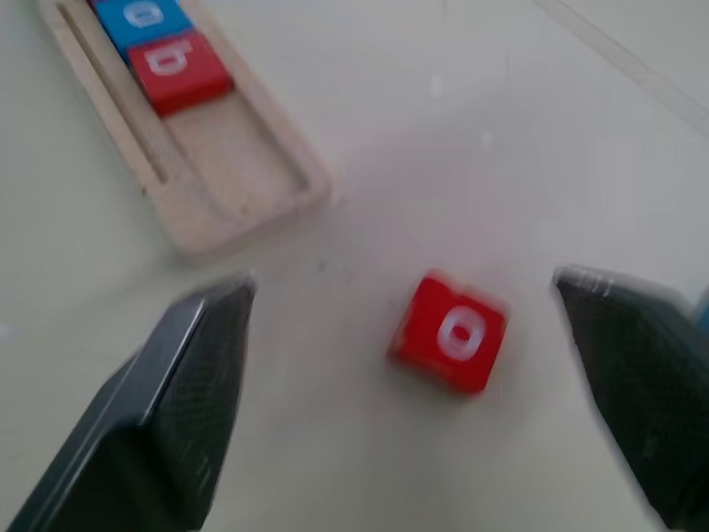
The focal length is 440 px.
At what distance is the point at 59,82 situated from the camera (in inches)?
6.11

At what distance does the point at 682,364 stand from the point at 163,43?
18.6 cm

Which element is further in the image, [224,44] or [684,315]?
[224,44]

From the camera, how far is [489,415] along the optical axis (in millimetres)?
114

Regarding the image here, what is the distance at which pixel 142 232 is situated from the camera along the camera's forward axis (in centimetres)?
13.4

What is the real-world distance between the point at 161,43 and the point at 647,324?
0.180m

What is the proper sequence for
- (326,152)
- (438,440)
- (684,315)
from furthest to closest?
(326,152), (438,440), (684,315)

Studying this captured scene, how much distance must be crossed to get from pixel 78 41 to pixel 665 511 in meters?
0.218

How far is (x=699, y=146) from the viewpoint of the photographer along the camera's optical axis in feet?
0.575

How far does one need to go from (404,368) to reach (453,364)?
0.043ft

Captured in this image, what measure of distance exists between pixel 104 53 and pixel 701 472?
205 mm

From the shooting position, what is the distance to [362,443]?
10.9 centimetres

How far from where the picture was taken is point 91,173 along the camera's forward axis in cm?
14.1

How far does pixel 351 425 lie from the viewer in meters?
0.111

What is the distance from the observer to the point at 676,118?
182 mm

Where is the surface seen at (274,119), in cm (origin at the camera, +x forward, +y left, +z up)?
(15.7, 2.7, 5.3)

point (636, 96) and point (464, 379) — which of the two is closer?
point (464, 379)

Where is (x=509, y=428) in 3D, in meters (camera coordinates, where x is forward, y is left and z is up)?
(0.112, -0.041, -0.042)

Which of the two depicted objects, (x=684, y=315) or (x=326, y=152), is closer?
(x=684, y=315)

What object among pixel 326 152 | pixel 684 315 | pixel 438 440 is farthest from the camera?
pixel 326 152

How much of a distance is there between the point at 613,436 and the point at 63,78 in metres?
0.197

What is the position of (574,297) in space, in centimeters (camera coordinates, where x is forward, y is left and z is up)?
(9.3, -4.8, -0.7)

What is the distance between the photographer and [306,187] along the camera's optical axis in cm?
14.7
